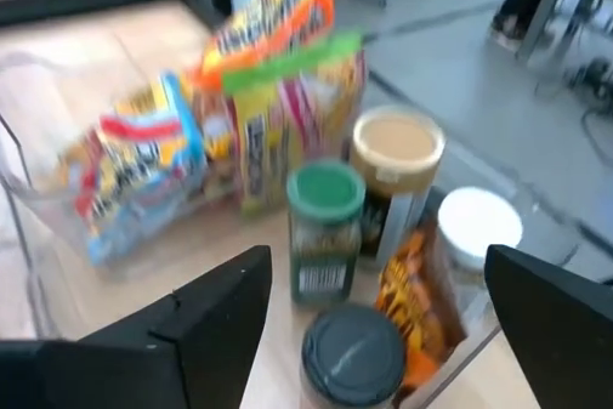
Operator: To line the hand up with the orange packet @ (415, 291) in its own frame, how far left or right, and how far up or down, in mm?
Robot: 27 right, 58 down
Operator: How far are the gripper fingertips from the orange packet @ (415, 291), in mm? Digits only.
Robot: 93
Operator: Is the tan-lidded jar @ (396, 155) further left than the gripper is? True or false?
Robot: False
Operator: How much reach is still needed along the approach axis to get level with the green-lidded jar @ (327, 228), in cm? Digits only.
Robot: 10.2
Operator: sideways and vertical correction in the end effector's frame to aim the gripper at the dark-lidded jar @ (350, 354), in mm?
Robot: 6 left, 66 down
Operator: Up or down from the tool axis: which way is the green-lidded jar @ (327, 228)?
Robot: down
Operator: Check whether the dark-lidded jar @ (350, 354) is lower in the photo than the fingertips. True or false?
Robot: True
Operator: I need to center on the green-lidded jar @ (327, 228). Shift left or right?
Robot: left
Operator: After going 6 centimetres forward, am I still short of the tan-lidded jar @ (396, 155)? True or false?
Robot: True
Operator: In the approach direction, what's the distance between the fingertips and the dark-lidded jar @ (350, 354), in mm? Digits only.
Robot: 34
